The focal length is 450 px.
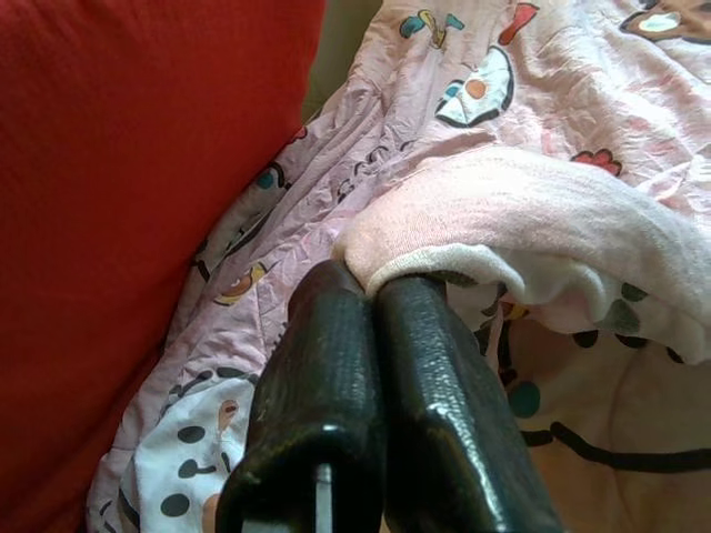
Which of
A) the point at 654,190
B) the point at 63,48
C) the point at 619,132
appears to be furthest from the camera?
the point at 619,132

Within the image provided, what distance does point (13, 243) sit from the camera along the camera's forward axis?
0.264 meters

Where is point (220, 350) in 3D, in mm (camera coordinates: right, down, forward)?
(-130, 85, 433)

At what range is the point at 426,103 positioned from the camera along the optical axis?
0.568 m

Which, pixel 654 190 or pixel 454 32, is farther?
pixel 454 32

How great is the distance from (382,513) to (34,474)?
0.464 meters

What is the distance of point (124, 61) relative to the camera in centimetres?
28.3

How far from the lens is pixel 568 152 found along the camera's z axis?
43.6cm

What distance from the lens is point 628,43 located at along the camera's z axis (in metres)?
0.497

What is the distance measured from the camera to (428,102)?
57.0 centimetres

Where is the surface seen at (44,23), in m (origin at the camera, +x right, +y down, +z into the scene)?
(-0.165, -0.129, 0.236)

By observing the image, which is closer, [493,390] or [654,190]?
[493,390]

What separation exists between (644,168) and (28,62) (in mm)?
444

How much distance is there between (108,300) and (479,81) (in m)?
0.477

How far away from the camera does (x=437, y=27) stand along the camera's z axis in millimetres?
684

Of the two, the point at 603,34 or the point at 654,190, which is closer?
the point at 654,190

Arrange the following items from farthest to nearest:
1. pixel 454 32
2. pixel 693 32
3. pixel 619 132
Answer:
pixel 454 32
pixel 693 32
pixel 619 132

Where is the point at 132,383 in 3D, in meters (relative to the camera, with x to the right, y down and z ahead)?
(-0.249, 0.135, 0.497)

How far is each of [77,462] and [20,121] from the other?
1.173ft

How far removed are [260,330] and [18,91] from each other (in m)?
0.265

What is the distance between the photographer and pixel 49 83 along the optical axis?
24.5 centimetres

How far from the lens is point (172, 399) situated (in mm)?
422

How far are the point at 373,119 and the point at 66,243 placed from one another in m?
0.414
